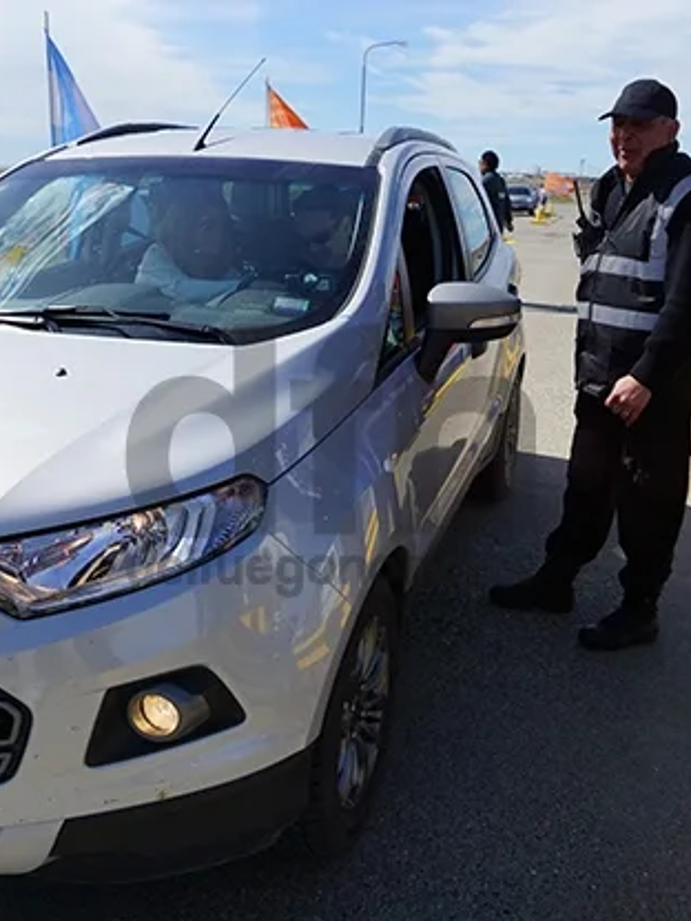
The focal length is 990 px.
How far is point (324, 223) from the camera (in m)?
3.11
